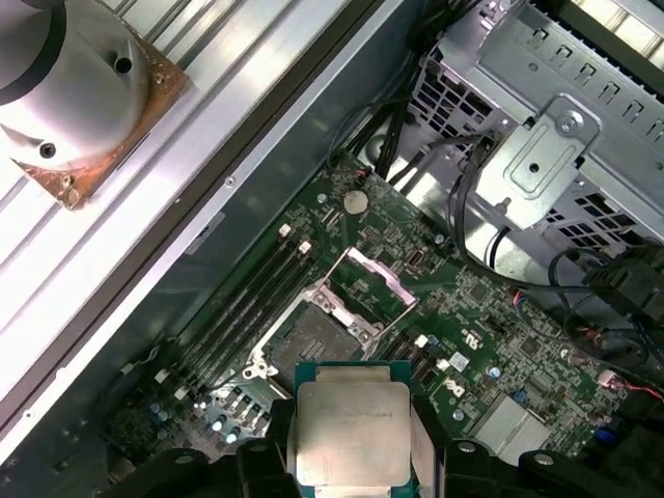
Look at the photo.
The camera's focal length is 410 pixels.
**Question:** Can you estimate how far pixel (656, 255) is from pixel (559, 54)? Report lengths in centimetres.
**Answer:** ~14.1 cm.

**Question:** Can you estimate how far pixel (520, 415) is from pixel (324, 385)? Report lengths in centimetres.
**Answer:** ~23.2 cm.

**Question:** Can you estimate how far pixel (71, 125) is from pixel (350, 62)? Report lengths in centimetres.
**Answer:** ~23.5 cm.

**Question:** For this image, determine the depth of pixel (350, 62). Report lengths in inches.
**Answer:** ~7.7 in.

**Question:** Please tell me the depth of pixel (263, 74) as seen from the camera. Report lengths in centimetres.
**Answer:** ~36.7 cm.

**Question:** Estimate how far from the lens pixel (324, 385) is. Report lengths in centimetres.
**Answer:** ~15.3 cm.

